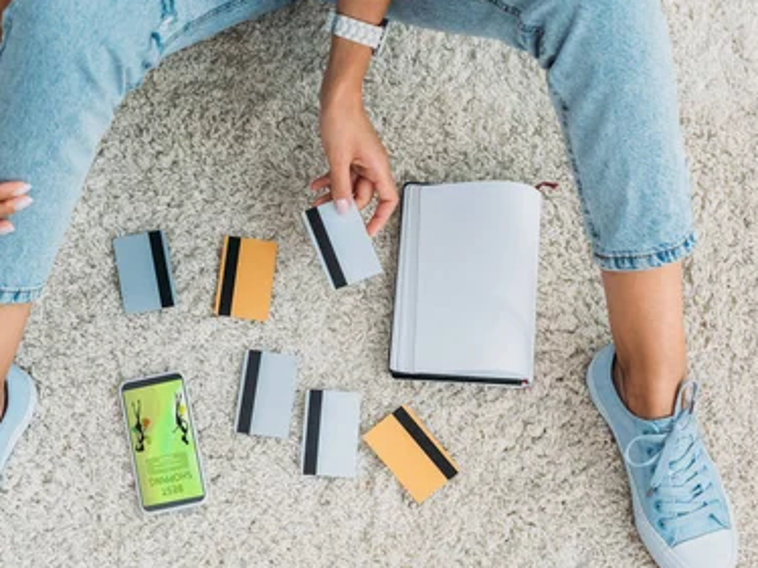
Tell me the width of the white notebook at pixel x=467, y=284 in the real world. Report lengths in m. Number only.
0.14
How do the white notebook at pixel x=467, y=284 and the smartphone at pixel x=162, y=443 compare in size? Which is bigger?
white notebook
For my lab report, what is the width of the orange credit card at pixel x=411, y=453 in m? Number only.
0.05
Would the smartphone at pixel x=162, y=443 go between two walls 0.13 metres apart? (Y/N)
Y
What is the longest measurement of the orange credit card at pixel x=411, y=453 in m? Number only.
0.09
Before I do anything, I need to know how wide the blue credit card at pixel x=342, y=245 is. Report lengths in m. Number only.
0.05
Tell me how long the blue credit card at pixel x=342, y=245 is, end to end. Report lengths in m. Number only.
0.09
